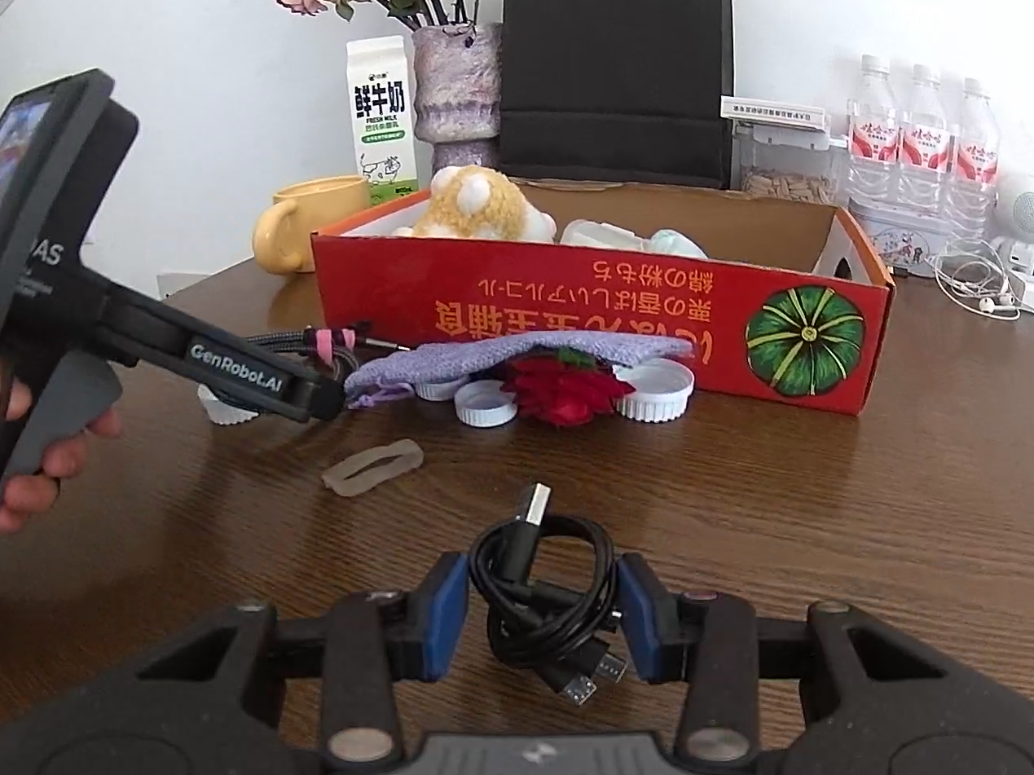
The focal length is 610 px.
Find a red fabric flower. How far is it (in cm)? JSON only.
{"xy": [565, 389], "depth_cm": 25.7}
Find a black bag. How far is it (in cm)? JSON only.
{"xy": [615, 58], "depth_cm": 55.9}
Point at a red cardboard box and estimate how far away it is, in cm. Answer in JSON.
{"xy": [783, 315], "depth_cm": 27.2}
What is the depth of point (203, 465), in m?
0.261
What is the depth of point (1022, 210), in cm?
48.3
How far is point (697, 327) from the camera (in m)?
0.292
